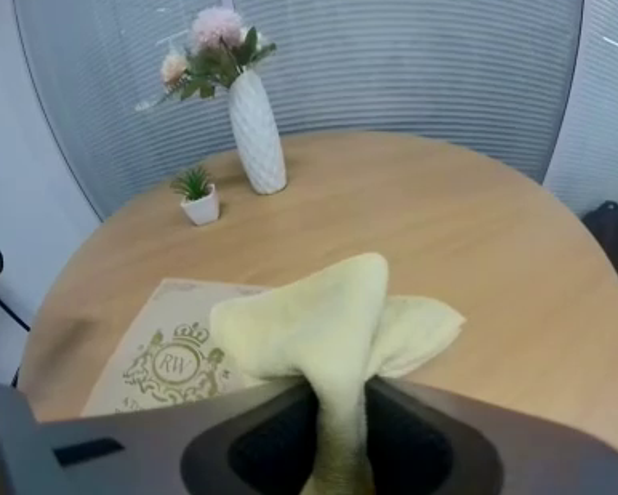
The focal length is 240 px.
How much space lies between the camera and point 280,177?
1.407ft

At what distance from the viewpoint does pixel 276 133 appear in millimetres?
390

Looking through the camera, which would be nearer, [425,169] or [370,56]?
[425,169]

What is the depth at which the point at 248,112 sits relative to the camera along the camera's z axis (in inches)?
13.64

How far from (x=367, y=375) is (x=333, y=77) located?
2.582 ft

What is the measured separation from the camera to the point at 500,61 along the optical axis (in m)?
0.483

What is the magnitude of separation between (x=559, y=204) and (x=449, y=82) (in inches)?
20.45

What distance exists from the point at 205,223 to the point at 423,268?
339mm

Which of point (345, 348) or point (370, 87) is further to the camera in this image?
point (370, 87)

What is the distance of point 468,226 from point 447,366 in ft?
0.657

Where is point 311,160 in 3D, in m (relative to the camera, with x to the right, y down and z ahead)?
(0.002, -0.197, 0.537)

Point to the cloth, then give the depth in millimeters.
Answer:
(325, 317), 108 millimeters

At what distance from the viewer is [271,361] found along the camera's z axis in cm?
10.8

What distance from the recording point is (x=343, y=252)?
0.926ft

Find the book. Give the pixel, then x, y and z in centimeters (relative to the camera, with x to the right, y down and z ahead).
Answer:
(181, 358), at (-9.6, 7.9, 16.3)

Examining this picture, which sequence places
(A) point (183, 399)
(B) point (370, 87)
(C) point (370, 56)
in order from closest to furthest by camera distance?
(A) point (183, 399)
(C) point (370, 56)
(B) point (370, 87)

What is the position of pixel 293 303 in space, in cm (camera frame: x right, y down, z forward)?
(-0.8, 2.9, 12.3)

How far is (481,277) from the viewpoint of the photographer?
21.1cm

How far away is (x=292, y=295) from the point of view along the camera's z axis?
0.127 metres
